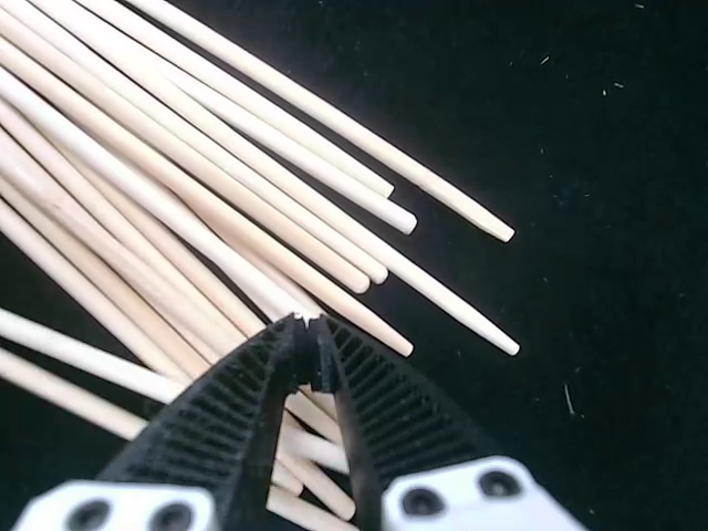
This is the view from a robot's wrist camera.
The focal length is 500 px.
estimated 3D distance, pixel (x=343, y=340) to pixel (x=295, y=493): 48 millimeters
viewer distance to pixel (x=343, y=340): 120 millimeters
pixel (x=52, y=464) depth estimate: 129 millimeters
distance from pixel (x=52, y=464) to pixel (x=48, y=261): 52 millimeters
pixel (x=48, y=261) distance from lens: 131 millimeters
